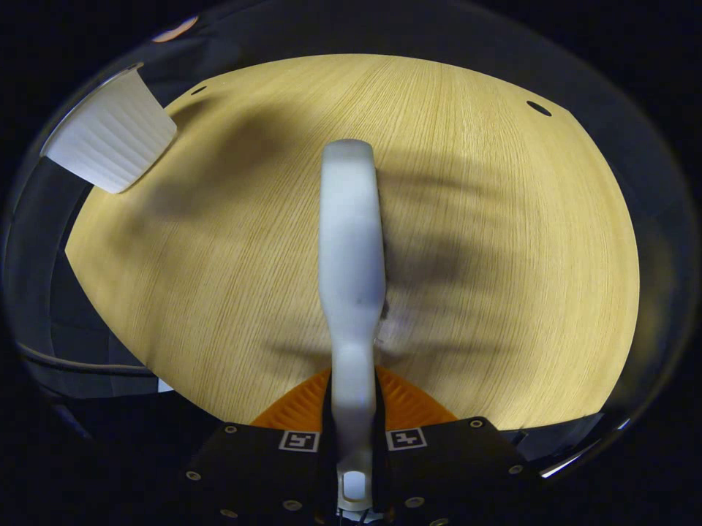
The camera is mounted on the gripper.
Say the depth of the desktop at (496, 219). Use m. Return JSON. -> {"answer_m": 0.157}
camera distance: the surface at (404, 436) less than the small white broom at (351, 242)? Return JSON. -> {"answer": true}
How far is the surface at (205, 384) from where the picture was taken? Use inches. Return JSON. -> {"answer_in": 5.8}
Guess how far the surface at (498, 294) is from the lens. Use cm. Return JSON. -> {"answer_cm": 14.2}
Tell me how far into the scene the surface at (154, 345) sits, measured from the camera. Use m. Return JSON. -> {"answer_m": 0.161}
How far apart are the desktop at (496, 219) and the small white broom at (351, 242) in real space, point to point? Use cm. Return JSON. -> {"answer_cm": 12.3}
